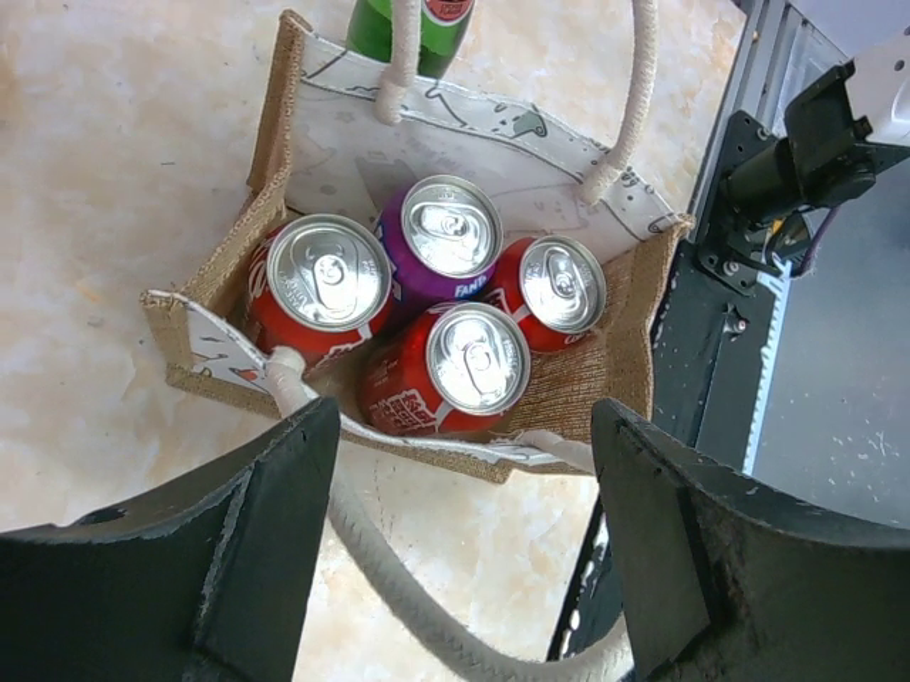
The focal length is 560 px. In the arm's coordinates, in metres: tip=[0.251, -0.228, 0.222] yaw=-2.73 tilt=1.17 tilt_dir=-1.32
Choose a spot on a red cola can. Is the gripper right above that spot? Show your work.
Red cola can: pixel (452, 372)
Going straight down, the gripper lands at: (350, 460)
Offset right in the picture ≈ 0.027 m
Offset up in the picture ≈ 0.033 m
Picture right, in the arm's axes = (cos(yaw), sin(yaw)) = (cos(-2.73), sin(-2.73)) = (-0.916, -0.400)
Picture up, in the arm's axes = (-sin(yaw), cos(yaw)) = (0.400, -0.916)
Move = offset right * picture right + offset up * picture up = 0.027 * (-0.916, -0.400) + 0.033 * (0.400, -0.916) = (-0.012, -0.041) m
Target = tip + move = (0.251, -0.228) + (-0.012, -0.041) = (0.239, -0.269) m
Length of the move = sqrt((-0.012)^2 + (-0.041)^2) = 0.043 m
Lined up (within 0.02 m)? 0.043 >= 0.02, so no
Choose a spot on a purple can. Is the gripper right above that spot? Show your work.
Purple can: pixel (437, 228)
Going straight down, the gripper lands at: (350, 460)
Offset right in the picture ≈ 0.018 m
Offset up in the picture ≈ 0.102 m
Picture right, in the arm's axes = (cos(yaw), sin(yaw)) = (cos(-2.73), sin(-2.73)) = (-0.916, -0.400)
Picture up, in the arm's axes = (-sin(yaw), cos(yaw)) = (0.400, -0.916)
Move = offset right * picture right + offset up * picture up = 0.018 * (-0.916, -0.400) + 0.102 * (0.400, -0.916) = (0.024, -0.101) m
Target = tip + move = (0.251, -0.228) + (0.024, -0.101) = (0.275, -0.329) m
Length of the move = sqrt(0.024^2 + (-0.101)^2) = 0.104 m
Lined up (within 0.02 m)? 0.104 >= 0.02, so no
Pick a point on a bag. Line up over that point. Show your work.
Bag: pixel (323, 159)
Going straight down, the gripper lands at: (350, 460)
Offset right in the picture ≈ -0.035 m
Offset up in the picture ≈ 0.153 m
Picture right, in the arm's axes = (cos(yaw), sin(yaw)) = (cos(-2.73), sin(-2.73)) = (-0.916, -0.400)
Picture up, in the arm's axes = (-sin(yaw), cos(yaw)) = (0.400, -0.916)
Move = offset right * picture right + offset up * picture up = -0.035 * (-0.916, -0.400) + 0.153 * (0.400, -0.916) = (0.093, -0.126) m
Target = tip + move = (0.251, -0.228) + (0.093, -0.126) = (0.344, -0.354) m
Length of the move = sqrt(0.093^2 + (-0.126)^2) = 0.157 m
Lined up before moving (within 0.02 m)? 0.157 >= 0.02, so no
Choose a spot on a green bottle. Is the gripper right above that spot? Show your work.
Green bottle: pixel (444, 22)
Going straight down, the gripper lands at: (350, 460)
Offset right in the picture ≈ 0.024 m
Offset up in the picture ≈ 0.240 m
Picture right, in the arm's axes = (cos(yaw), sin(yaw)) = (cos(-2.73), sin(-2.73)) = (-0.916, -0.400)
Picture up, in the arm's axes = (-sin(yaw), cos(yaw)) = (0.400, -0.916)
Move = offset right * picture right + offset up * picture up = 0.024 * (-0.916, -0.400) + 0.240 * (0.400, -0.916) = (0.074, -0.229) m
Target = tip + move = (0.251, -0.228) + (0.074, -0.229) = (0.325, -0.457) m
Length of the move = sqrt(0.074^2 + (-0.229)^2) = 0.241 m
Lined up (within 0.02 m)? 0.241 >= 0.02, so no
